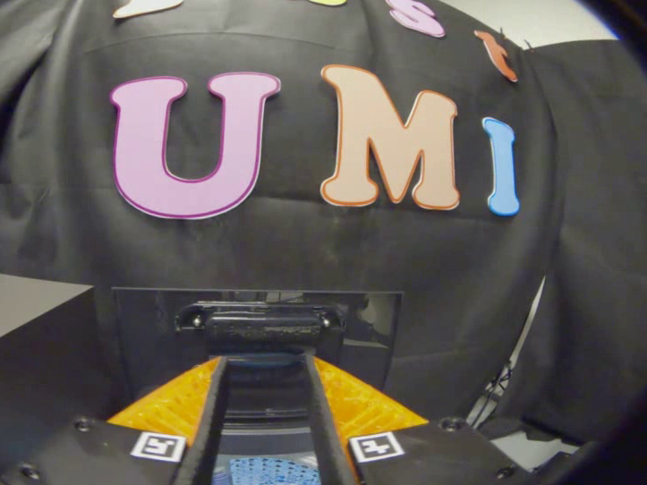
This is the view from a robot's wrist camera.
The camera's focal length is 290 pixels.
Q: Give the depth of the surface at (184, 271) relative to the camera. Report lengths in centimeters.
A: Roughly 47.4 cm.
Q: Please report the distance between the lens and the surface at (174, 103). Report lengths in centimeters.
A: Roughly 41.2 cm.
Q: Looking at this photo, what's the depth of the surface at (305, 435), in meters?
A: Roughly 0.319 m.
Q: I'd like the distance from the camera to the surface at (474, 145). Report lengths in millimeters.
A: Roughly 608 mm.
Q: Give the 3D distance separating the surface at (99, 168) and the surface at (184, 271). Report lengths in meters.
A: Roughly 0.279 m.
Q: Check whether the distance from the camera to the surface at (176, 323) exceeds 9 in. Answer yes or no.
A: Yes.
